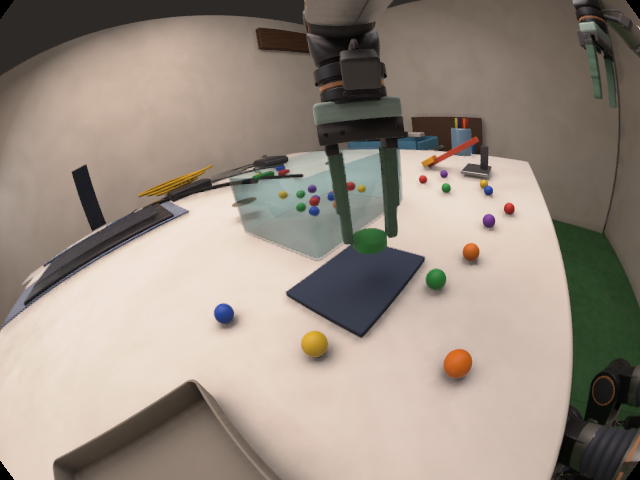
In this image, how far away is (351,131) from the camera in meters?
0.19

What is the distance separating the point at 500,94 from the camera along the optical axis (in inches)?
58.87

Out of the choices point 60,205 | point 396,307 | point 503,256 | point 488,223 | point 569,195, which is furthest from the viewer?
point 569,195

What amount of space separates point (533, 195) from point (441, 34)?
2403 millimetres

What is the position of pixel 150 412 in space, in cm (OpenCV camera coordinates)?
(-14.7, 14.9, 12.5)

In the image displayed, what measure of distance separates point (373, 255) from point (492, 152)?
97.37 inches

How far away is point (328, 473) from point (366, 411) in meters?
0.06

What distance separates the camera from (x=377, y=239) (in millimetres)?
254

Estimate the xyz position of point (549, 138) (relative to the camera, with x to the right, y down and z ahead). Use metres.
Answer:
(2.211, -0.978, 1.320)

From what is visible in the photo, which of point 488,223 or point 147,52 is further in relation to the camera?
point 147,52

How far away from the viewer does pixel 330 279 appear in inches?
11.88

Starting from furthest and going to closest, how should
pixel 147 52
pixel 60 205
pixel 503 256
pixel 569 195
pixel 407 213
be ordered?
1. pixel 569 195
2. pixel 147 52
3. pixel 60 205
4. pixel 407 213
5. pixel 503 256

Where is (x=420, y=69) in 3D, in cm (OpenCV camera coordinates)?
(110.6, -187.7, 193.4)

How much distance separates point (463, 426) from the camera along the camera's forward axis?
11.3 centimetres

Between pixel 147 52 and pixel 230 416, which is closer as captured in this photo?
pixel 230 416

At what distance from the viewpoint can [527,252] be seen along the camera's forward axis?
0.27 m

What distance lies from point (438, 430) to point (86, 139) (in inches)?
89.10

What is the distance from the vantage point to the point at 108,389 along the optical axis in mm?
161

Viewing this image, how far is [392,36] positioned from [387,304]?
9.942ft

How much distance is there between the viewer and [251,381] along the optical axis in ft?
0.62

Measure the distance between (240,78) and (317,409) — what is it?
252.2 centimetres

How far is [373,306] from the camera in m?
0.24
